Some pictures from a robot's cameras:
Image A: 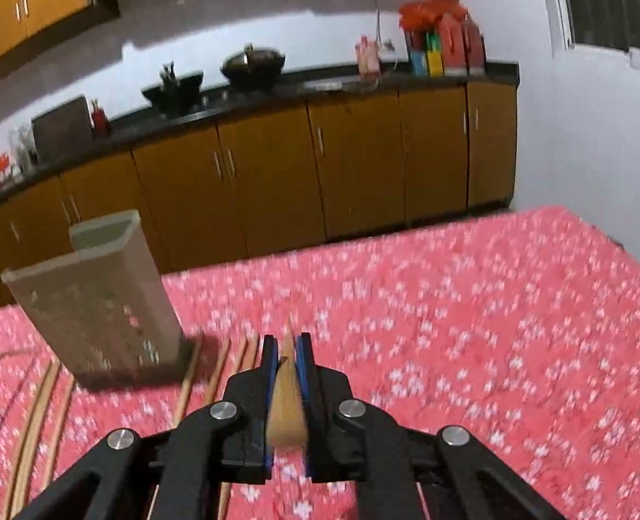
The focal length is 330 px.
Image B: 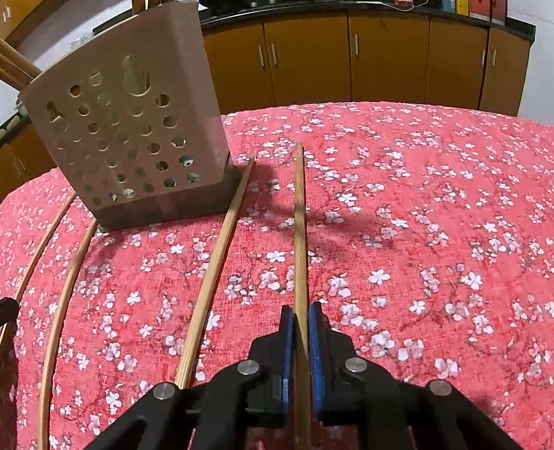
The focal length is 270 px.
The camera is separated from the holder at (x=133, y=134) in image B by 0.145 m.
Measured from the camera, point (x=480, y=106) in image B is 1.150 m away.
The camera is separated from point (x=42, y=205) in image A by 1.130 m.
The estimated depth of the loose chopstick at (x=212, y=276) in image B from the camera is 0.147 m.
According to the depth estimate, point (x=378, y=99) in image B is 1.218 m from the camera.
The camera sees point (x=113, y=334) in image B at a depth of 0.133 m.
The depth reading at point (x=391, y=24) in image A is 1.599 m.
